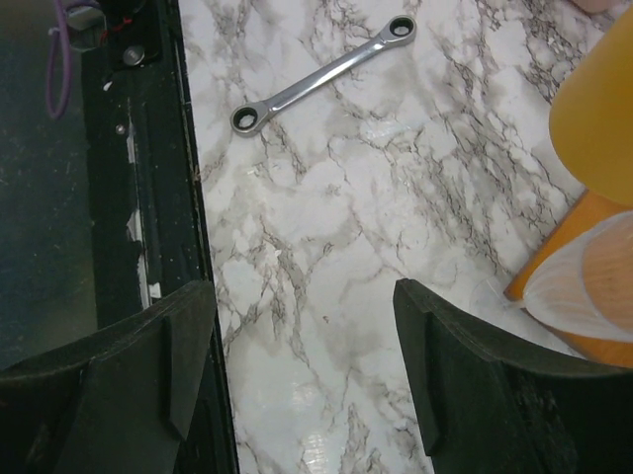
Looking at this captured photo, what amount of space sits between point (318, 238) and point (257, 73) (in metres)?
0.216

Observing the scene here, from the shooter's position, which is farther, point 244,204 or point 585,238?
point 244,204

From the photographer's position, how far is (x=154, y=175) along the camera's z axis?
0.444 meters

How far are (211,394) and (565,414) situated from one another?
1.227ft

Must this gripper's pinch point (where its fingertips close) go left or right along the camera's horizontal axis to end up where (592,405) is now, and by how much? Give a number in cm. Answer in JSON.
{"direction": "right", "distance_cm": 4.0}

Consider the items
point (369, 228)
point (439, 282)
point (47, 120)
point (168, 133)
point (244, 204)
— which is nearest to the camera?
point (439, 282)

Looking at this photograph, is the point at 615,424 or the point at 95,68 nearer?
the point at 615,424

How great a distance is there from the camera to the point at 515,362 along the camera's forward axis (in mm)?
70

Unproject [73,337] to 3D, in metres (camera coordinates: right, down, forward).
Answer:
(-0.263, 0.105, 0.411)

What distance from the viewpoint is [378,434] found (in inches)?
13.41

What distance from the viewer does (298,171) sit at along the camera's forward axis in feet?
1.361

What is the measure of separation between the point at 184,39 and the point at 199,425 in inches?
17.67

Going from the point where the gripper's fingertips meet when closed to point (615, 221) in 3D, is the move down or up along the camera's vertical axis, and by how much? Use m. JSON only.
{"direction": "up", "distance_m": 0.027}

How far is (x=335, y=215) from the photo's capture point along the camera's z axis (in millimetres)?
396

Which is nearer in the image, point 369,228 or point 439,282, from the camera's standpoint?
point 439,282

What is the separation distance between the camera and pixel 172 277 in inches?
16.14

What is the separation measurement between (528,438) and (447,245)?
323mm

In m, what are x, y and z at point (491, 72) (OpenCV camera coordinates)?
(0.180, -0.175, 0.403)

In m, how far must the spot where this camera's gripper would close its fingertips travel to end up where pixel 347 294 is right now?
0.231

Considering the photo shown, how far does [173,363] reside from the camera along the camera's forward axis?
0.108 m

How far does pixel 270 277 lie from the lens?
39.2cm

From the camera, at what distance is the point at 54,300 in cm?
42.6

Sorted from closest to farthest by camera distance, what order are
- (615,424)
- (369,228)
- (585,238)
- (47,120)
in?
1. (615,424)
2. (585,238)
3. (369,228)
4. (47,120)

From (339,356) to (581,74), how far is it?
0.283 meters

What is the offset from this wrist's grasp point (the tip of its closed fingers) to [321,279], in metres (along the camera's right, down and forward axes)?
(0.009, 0.021, 0.233)

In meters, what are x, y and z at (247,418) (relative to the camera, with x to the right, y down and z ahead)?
(-0.067, 0.169, 0.363)

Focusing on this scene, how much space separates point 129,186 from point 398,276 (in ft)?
1.046
